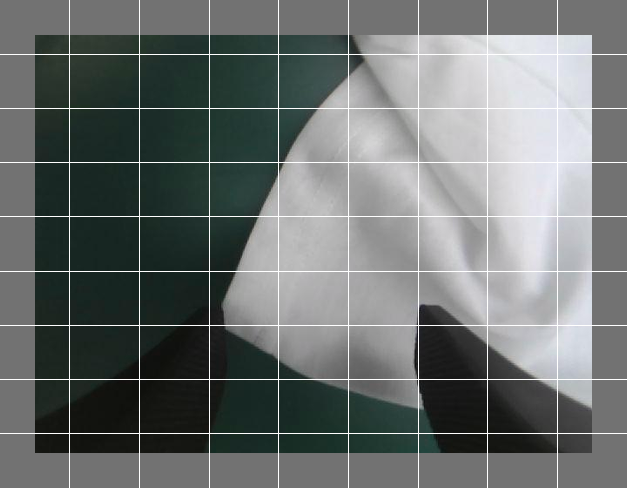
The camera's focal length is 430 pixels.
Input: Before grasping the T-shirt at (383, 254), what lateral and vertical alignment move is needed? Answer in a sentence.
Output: Aiming the tool tip at the T-shirt at (383, 254) without moving forward requires 22 mm right and 13 mm up.
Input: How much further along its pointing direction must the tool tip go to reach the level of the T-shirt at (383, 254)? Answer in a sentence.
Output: The gripper's remaining advance to be level with the T-shirt at (383, 254) is 27 mm.
